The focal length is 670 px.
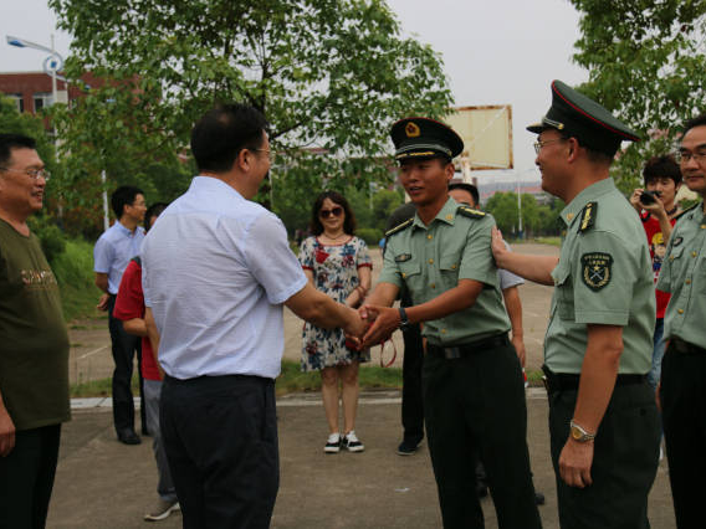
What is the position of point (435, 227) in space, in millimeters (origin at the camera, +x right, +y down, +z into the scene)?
(439, -195, 3595)

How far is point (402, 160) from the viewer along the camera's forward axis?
140 inches

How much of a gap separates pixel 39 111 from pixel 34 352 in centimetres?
656

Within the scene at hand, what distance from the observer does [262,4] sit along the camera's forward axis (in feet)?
26.0

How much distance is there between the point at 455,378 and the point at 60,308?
1.99 metres

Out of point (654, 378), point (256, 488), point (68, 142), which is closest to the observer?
point (256, 488)

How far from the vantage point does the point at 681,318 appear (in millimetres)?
3243

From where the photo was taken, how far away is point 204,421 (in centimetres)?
239

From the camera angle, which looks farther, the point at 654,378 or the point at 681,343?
the point at 654,378

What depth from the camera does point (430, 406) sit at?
3408 millimetres

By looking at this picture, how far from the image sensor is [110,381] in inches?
318

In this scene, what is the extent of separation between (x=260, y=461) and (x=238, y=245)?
2.55ft

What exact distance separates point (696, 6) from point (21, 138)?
10.0 m

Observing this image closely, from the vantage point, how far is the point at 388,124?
812cm

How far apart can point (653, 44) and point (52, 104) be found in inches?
341

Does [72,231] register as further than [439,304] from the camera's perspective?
Yes

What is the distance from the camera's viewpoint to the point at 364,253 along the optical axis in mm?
6157

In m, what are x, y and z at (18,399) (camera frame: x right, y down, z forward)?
(-1.47, 0.59, 2.93)

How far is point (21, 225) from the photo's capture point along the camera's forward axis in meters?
3.17

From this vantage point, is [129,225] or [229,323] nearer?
[229,323]

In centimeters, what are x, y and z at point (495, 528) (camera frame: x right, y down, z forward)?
(87, 161, 413)

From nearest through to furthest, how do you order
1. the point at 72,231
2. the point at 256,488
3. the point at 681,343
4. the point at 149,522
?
the point at 256,488 → the point at 681,343 → the point at 149,522 → the point at 72,231

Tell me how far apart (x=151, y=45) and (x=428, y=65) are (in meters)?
3.27
